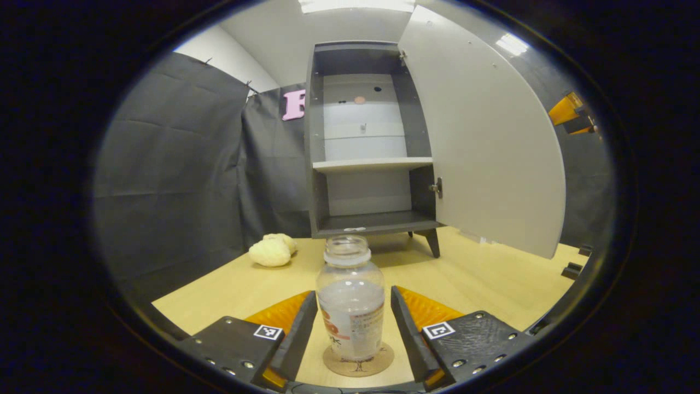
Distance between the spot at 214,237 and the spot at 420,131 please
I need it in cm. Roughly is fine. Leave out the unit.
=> 123
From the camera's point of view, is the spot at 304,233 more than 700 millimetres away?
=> Yep.
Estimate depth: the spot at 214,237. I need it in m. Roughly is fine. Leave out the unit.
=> 0.81
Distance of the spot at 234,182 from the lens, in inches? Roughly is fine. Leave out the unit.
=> 42
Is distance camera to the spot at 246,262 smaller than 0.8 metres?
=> Yep.
